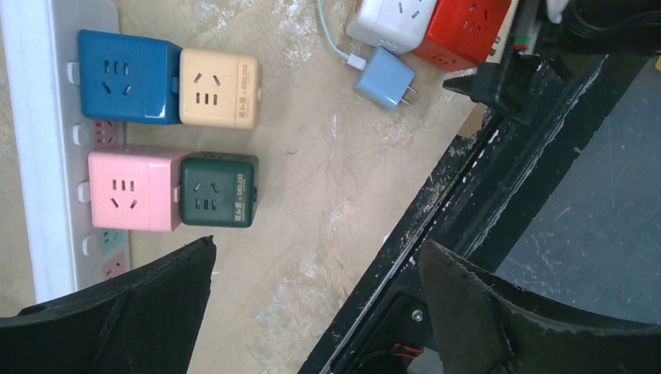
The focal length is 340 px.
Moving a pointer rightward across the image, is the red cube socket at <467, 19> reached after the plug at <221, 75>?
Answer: yes
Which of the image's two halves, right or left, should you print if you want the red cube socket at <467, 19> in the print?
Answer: right
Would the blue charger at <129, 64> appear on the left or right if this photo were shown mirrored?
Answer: right
